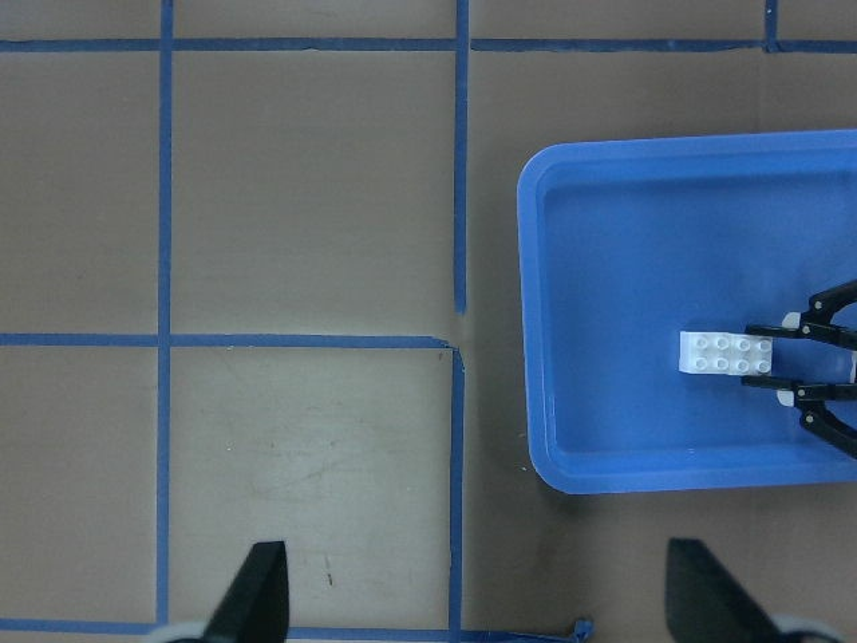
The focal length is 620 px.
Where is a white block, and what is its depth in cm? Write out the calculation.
Pixel: (710, 354)
Edges: (680, 352), (771, 352)
Apparent span = 771 - 680 = 91 px
Physical span ≈ 6.8 cm
Depth = focal length × physical span / apparent span = 620 × 6.8 / 91 = 46.3 cm
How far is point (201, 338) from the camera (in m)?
0.509
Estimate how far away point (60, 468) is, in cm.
51.2
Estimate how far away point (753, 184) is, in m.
0.497
